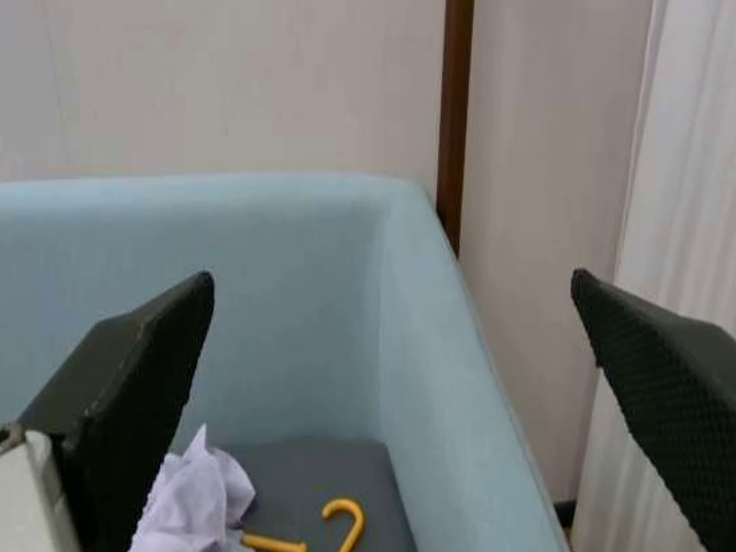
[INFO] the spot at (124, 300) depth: 69.7 centimeters
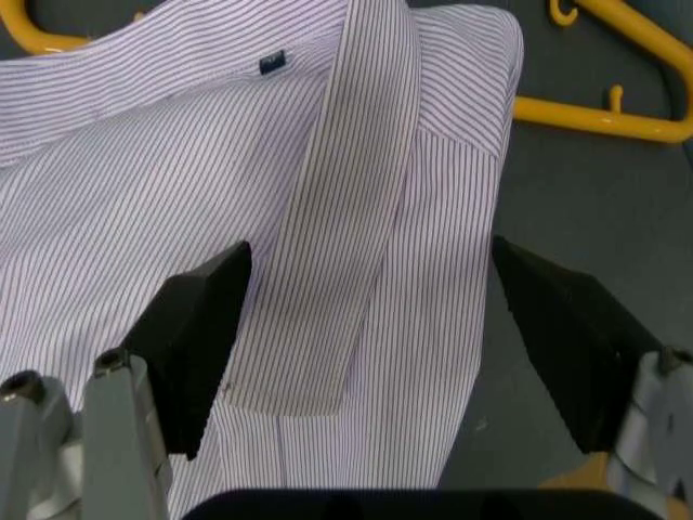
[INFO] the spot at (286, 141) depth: 14.8 centimeters
